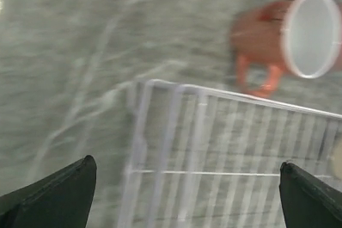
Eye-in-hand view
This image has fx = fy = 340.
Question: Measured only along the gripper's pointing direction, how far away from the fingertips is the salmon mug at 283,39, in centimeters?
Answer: 17.8 cm.

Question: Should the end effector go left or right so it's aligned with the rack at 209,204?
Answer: Right.

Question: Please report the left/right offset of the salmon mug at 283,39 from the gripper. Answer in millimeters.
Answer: Right: 79 mm.

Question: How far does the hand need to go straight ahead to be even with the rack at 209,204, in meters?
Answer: 0.120 m.

